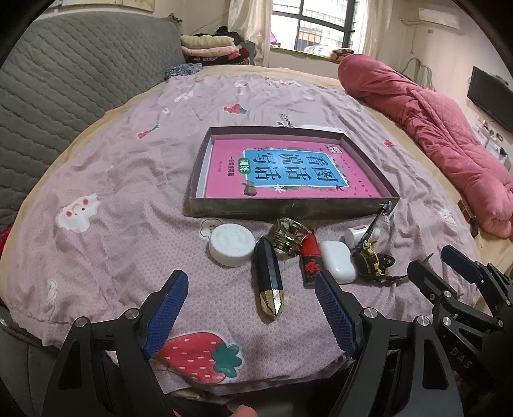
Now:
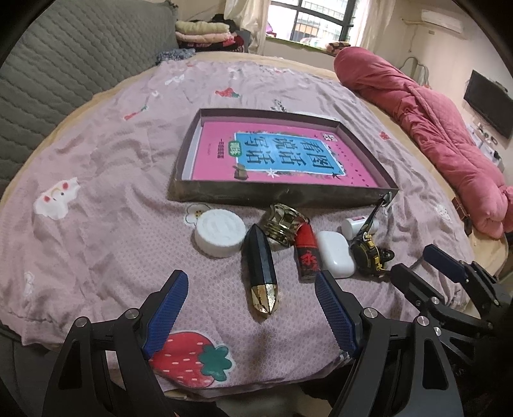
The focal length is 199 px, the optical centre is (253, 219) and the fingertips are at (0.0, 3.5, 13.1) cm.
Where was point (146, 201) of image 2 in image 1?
[164, 217]
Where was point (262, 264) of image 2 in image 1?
[269, 272]
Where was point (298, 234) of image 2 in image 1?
[302, 245]
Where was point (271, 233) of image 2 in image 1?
[278, 244]
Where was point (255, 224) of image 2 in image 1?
[263, 236]
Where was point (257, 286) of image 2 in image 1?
[265, 291]
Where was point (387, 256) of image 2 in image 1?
[387, 262]
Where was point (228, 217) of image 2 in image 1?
[239, 230]
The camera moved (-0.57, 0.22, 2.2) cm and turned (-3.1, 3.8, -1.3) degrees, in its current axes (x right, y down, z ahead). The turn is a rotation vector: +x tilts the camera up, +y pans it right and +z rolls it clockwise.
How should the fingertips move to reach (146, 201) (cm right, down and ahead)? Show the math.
Same point in image 1: (164, 217)
Lens distortion: too large to triangulate
Depth by eye ≈ 19.9 cm
Right of the camera ≈ -12.0 cm
Down from the camera ≈ -2.0 cm
Offset = (right, down, depth) − fingertips = (-12.0, -2.0, 19.9) − (0.0, 3.5, 13.1) = (-12.0, -5.5, 6.8) cm
Would closing now pinch that exact spot? no
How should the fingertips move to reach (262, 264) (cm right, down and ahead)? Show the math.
Same point in image 1: (269, 272)
Lens distortion: small
Corrected for the turn = (269, 272) rotated by (3.1, -3.8, 1.3) degrees = (255, 261)
Disparity in x = 255 − 262 = -7 px, too small to triangulate
Depth by eye ≈ 17.1 cm
Right of the camera = (x − centre x) × depth ÷ focal length = (262 − 253) × 17.1 ÷ 199 = 0.8 cm
Down from the camera = (y − centre y) × depth ÷ focal length = (264 − 219) × 17.1 ÷ 199 = 3.9 cm
Offset = (right, down, depth) − fingertips = (0.8, 3.9, 17.1) − (0.0, 3.5, 13.1) = (0.8, 0.4, 4.0) cm
Would closing now pinch that exact spot? no
